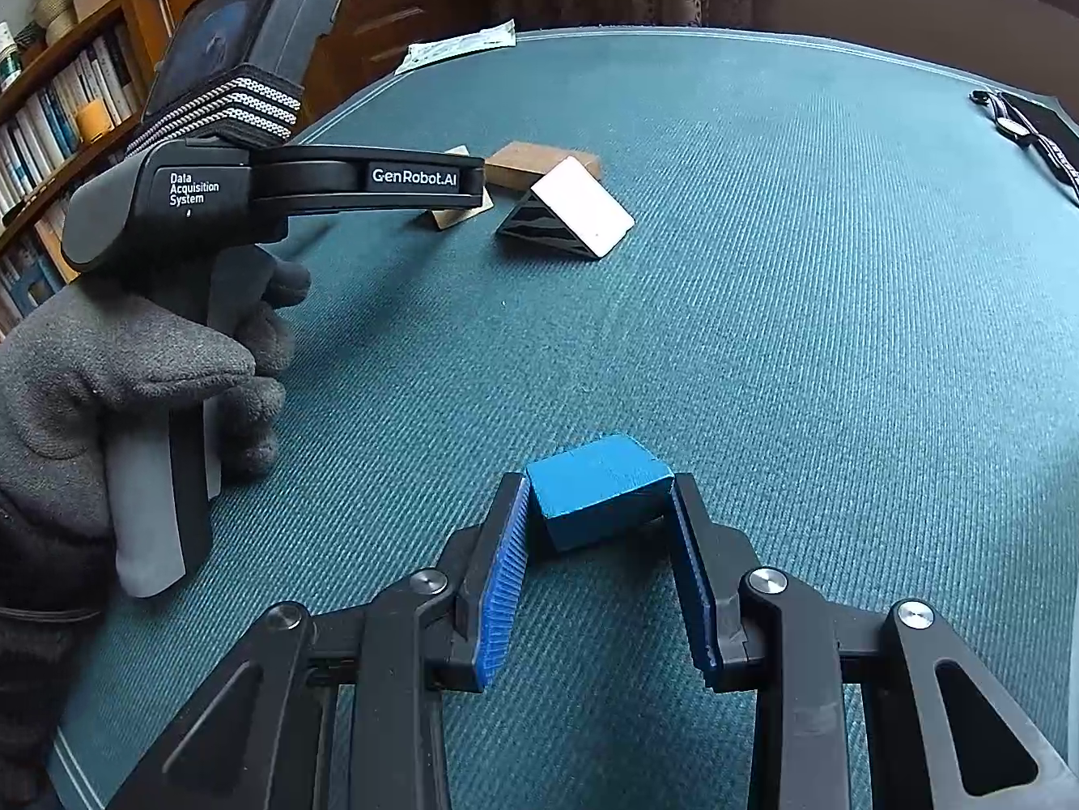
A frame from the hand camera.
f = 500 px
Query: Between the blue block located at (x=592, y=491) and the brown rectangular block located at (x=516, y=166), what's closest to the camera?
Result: the blue block
